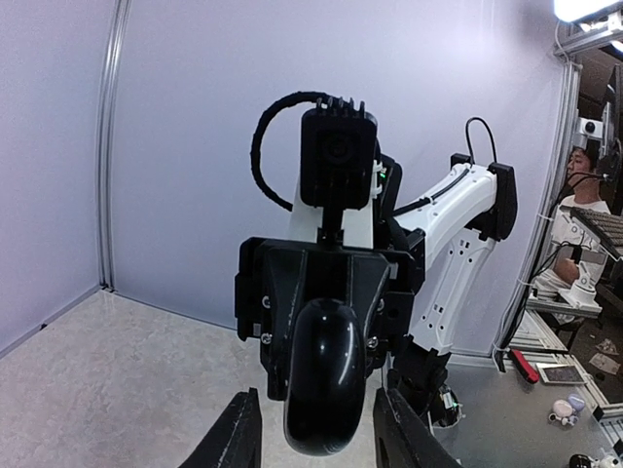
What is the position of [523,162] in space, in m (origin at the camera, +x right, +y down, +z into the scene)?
(0.439, -0.150, 0.615)

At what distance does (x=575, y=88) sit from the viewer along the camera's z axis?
20.84 inches

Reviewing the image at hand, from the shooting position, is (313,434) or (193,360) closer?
(313,434)

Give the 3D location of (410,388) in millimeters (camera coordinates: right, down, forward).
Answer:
(161, 253, 514)

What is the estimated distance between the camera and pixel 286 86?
0.643 m

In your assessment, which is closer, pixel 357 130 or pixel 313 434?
pixel 313 434

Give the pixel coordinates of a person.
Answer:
(588, 167)

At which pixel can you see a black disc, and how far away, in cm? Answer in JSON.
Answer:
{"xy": [325, 374], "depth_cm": 8.2}

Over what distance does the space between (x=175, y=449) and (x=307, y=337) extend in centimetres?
46.4

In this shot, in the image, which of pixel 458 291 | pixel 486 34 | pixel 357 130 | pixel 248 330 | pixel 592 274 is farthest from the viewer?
pixel 592 274

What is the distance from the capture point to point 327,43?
1.994ft

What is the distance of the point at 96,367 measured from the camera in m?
0.515

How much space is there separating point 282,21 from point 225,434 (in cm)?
71.8

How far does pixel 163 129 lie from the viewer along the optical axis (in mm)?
701

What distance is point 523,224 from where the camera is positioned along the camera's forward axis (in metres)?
0.650

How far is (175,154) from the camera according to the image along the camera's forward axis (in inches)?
28.12

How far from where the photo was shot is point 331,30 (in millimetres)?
599

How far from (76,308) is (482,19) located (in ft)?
3.570

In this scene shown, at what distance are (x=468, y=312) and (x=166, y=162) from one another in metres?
0.769
